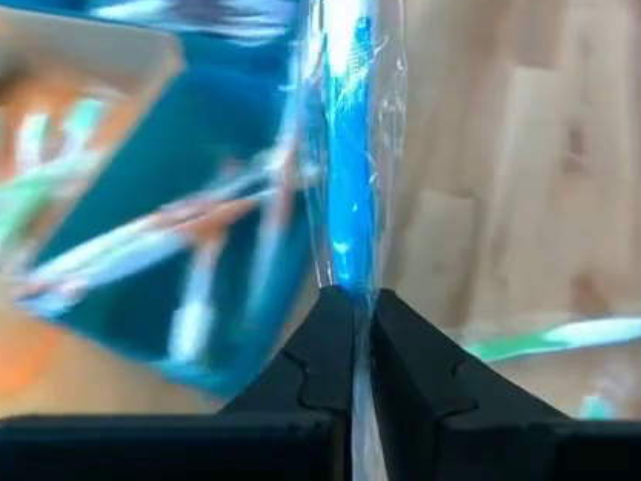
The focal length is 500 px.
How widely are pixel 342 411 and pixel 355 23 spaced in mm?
93

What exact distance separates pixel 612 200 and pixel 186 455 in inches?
14.23

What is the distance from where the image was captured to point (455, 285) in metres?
0.304

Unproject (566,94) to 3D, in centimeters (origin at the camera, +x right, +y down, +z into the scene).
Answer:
(19.0, -11.3, 38.6)

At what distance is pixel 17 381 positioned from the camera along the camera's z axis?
11.09 inches

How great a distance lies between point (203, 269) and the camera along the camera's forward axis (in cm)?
26.0

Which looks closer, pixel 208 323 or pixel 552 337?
pixel 208 323

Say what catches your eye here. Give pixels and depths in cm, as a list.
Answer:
- small teal bin (159, 139): 31.1 cm

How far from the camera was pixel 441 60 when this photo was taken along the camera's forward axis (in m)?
0.414

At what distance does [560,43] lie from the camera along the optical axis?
0.417 meters

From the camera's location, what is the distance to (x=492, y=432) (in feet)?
0.153

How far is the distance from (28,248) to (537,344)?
320mm

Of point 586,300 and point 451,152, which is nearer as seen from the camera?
point 586,300

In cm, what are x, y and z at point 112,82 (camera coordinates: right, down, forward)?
(-16.7, -12.7, 39.4)

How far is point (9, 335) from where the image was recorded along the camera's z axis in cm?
29.4

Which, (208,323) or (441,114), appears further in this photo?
(441,114)

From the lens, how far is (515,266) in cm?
30.9

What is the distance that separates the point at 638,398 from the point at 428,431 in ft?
0.858
